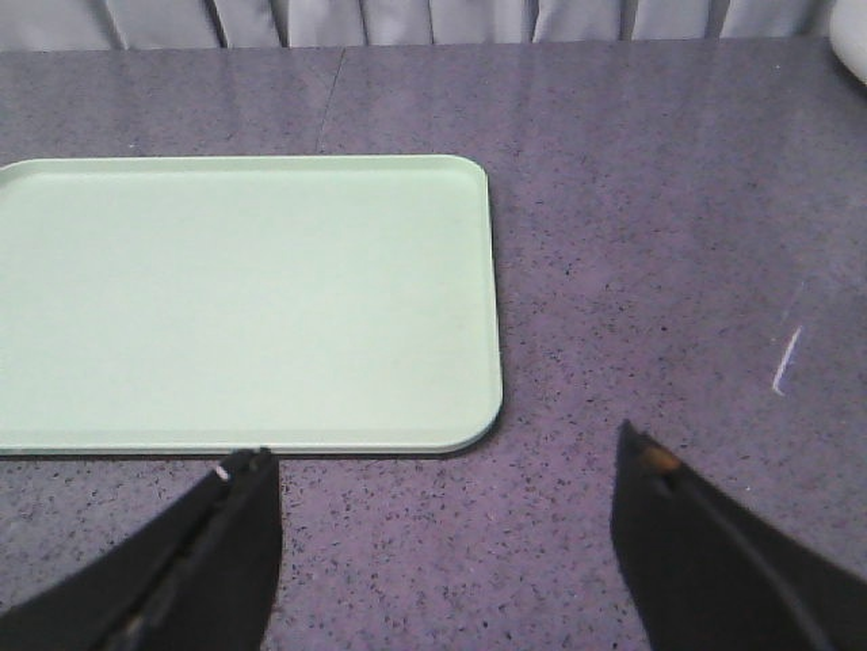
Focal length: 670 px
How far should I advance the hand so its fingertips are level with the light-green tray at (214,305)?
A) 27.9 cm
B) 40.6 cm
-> A) 27.9 cm
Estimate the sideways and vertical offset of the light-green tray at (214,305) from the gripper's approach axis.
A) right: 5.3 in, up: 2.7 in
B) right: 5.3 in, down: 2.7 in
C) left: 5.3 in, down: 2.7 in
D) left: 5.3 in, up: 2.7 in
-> C) left: 5.3 in, down: 2.7 in
